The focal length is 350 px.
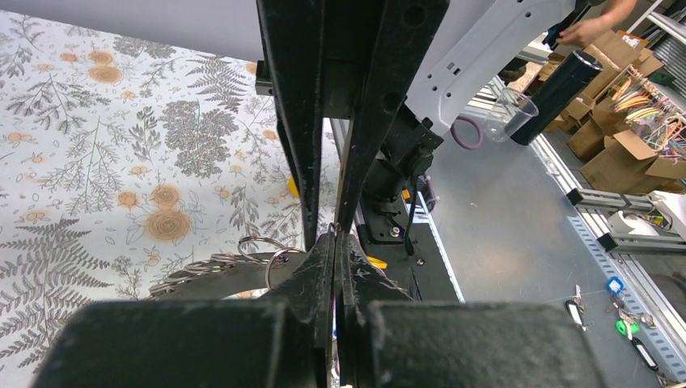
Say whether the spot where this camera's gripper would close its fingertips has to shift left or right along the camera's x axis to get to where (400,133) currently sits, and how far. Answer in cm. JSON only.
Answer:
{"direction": "right", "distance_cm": 7.0}

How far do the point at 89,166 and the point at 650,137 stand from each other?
10.520 ft

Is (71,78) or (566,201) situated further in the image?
(566,201)

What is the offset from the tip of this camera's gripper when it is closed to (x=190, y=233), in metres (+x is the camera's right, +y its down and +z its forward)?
(-0.173, 0.022, 0.246)

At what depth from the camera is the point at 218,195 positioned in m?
0.440

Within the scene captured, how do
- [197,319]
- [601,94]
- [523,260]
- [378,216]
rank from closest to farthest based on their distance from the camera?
[197,319] → [378,216] → [523,260] → [601,94]

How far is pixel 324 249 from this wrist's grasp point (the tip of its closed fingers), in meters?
0.032

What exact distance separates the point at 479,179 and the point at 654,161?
249.1cm

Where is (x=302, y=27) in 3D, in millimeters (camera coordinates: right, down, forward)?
(-14, -57, 116)

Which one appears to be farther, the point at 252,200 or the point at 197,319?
the point at 252,200

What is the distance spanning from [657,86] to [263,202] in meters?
3.951

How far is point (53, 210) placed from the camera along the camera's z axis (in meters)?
0.358

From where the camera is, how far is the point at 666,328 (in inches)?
22.64

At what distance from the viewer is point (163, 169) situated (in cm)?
43.5

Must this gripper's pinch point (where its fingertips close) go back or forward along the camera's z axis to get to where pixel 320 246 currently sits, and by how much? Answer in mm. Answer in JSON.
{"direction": "back", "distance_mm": 27}

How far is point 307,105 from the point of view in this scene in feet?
0.443

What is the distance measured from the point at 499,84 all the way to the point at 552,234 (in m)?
0.518

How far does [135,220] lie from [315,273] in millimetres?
363

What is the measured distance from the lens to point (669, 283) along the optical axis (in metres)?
0.698

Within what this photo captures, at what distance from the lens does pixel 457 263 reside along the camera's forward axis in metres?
0.505

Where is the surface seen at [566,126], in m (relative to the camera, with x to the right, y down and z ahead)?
(1.989, -0.639, 3.088)

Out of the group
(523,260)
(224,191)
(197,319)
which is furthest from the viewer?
(523,260)

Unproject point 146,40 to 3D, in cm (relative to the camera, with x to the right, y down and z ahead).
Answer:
(-33.5, -26.5, 58.1)

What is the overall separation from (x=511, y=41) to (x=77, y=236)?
498 mm

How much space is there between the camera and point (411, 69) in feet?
0.419

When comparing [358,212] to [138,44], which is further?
[138,44]

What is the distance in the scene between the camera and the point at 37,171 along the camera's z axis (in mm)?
378
